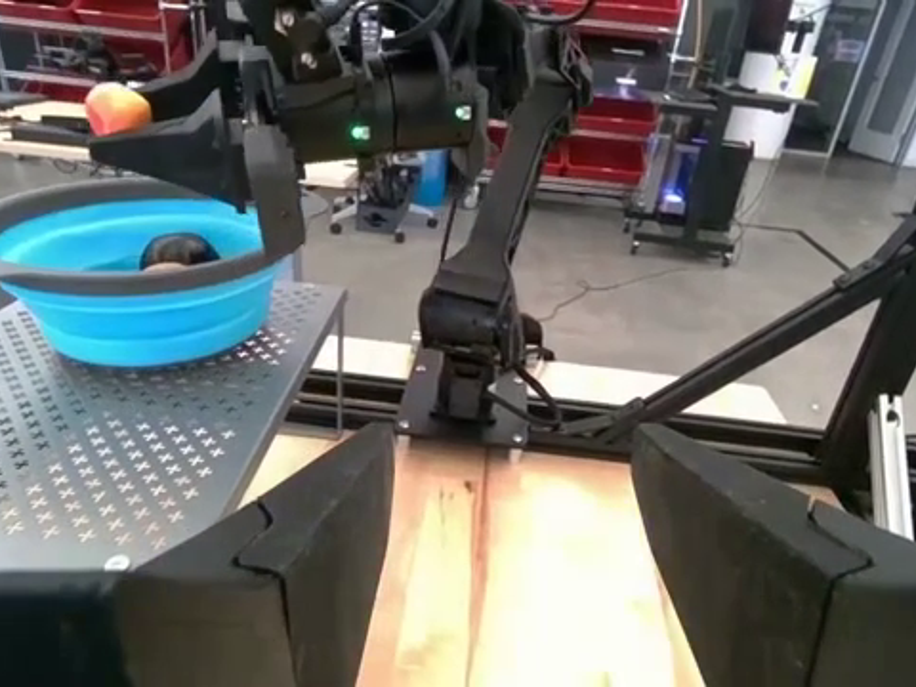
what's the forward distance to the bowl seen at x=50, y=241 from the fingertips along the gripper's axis 31.6 cm.
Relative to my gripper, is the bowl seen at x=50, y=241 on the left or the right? I'm going with left.
